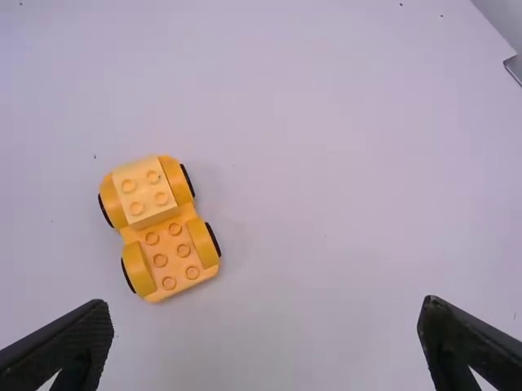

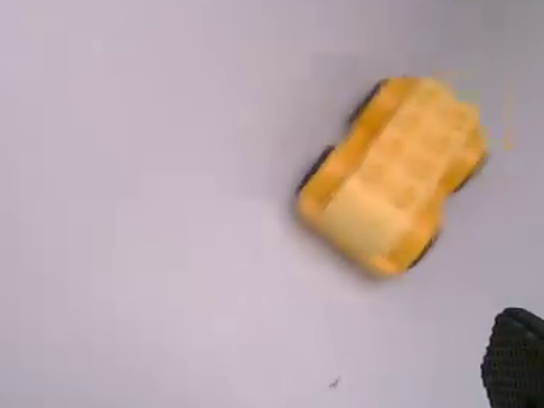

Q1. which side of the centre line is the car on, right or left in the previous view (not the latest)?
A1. Left

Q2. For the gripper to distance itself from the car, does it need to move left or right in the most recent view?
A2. Left

